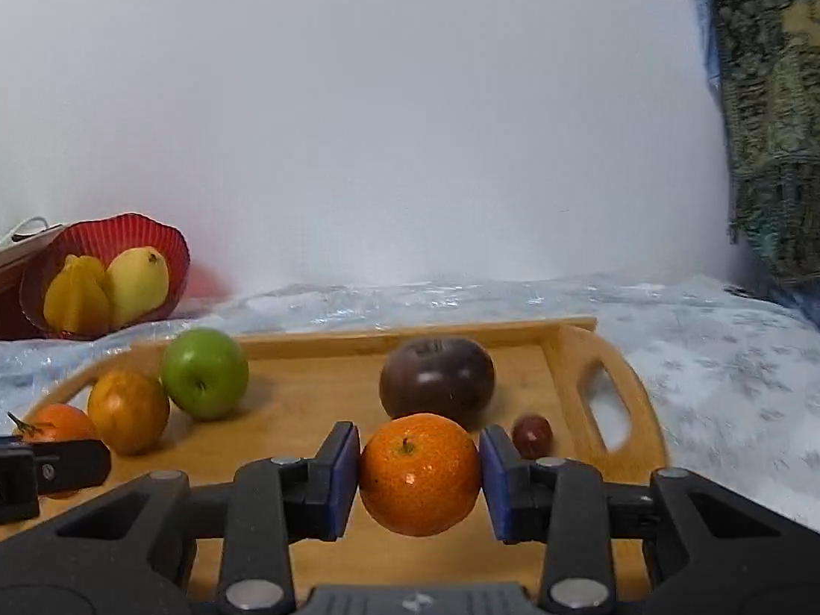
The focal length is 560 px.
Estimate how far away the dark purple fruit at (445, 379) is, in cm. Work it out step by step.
True size ≈ 6.5 cm
Edge pixels: (381, 372), (494, 385)
Size in the image = √((494 − 381)² + (385 − 372)²) = 114 px
Depth = focal length × true size ÷ size in the image = 560 × 6.5 ÷ 114 = 31.9 cm
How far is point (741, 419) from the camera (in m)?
0.304
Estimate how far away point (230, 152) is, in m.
0.694
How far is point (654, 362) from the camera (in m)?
0.390
